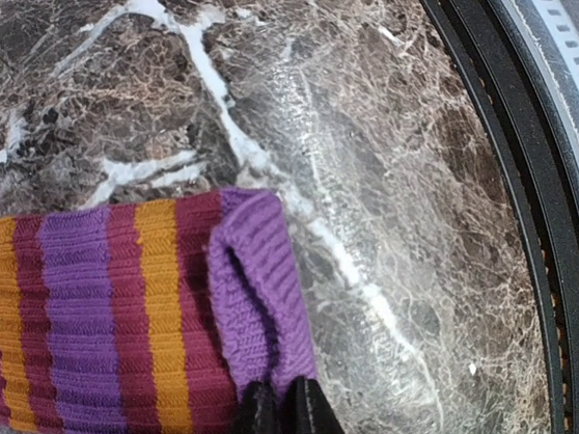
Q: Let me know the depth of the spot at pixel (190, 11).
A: 4.3 inches
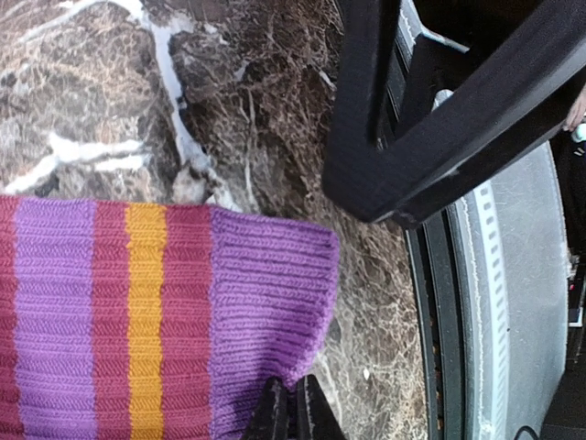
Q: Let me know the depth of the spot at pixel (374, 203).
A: 2.4 inches
